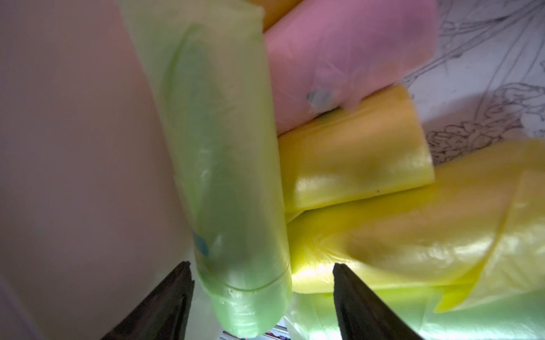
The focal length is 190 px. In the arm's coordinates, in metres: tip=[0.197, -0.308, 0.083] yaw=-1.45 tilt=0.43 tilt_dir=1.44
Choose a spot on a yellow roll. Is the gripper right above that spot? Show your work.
Yellow roll: at (353, 147)
Spot straight below the gripper: (263, 274)
Error right in the picture ≈ 0.032 m
Error up in the picture ≈ 0.058 m
Picture right, in the arm's axes = (cos(yaw), sin(yaw)) = (cos(-1.45), sin(-1.45)) = (0.121, -0.993)
Picture up, in the arm's axes = (-sin(yaw), cos(yaw)) = (0.993, 0.121)
Move = error right × picture right + error up × picture up = 0.032 × (0.121, -0.993) + 0.058 × (0.993, 0.121) = (0.061, -0.025) m
New position = tip + move = (0.197, -0.308) + (0.061, -0.025) = (0.258, -0.333) m
Distance to move = √(0.061² + (-0.025)²) = 0.066 m
Lined up (within 0.02 m)? 0.066 ≥ 0.02, so no
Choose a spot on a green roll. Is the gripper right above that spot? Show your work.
Green roll: at (224, 164)
Spot straight below the gripper: (263, 274)
Error right in the picture ≈ -0.011 m
Error up in the picture ≈ 0.057 m
Picture right, in the arm's axes = (cos(yaw), sin(yaw)) = (cos(-1.45), sin(-1.45)) = (0.121, -0.993)
Picture up, in the arm's axes = (-sin(yaw), cos(yaw)) = (0.993, 0.121)
Move = error right × picture right + error up × picture up = -0.011 × (0.121, -0.993) + 0.057 × (0.993, 0.121) = (0.055, 0.018) m
New position = tip + move = (0.197, -0.308) + (0.055, 0.018) = (0.252, -0.290) m
Distance to move = √(0.055² + 0.018²) = 0.058 m
Lined up (within 0.02 m)? 0.058 ≥ 0.02, so no
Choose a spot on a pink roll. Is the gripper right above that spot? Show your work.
Pink roll: at (339, 59)
Spot straight below the gripper: (263, 274)
Error right in the picture ≈ 0.022 m
Error up in the picture ≈ 0.092 m
Picture right, in the arm's axes = (cos(yaw), sin(yaw)) = (cos(-1.45), sin(-1.45)) = (0.121, -0.993)
Picture up, in the arm's axes = (-sin(yaw), cos(yaw)) = (0.993, 0.121)
Move = error right × picture right + error up × picture up = 0.022 × (0.121, -0.993) + 0.092 × (0.993, 0.121) = (0.094, -0.011) m
New position = tip + move = (0.197, -0.308) + (0.094, -0.011) = (0.291, -0.319) m
Distance to move = √(0.094² + (-0.011)²) = 0.095 m
Lined up (within 0.02 m)? 0.095 ≥ 0.02, so no
